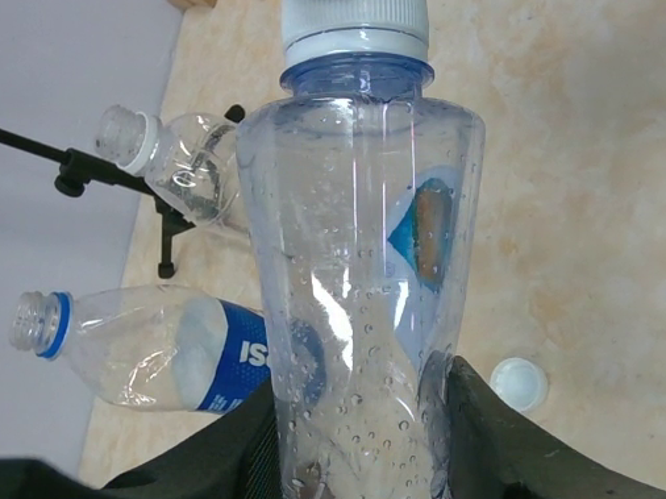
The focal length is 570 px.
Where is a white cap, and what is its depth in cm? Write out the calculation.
Pixel: (342, 15)
Endpoints: (282, 24), (427, 24)
Size in the image = 427 - 282 = 145 px
Real size ≈ 2.8 cm
Distance from the camera = focal length · real size / size in the image = 570 · 2.8 / 145 = 11.0 cm
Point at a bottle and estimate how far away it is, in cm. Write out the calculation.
Pixel: (165, 346)
Endpoints: (138, 408), (142, 286)
Size in the image = √((142 - 138)² + (408 - 286)²) = 122 px
Real size ≈ 6.0 cm
Distance from the camera = focal length · real size / size in the image = 570 · 6.0 / 122 = 28.0 cm
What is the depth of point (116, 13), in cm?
64.7
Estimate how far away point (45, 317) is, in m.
0.25
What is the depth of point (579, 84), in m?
0.35
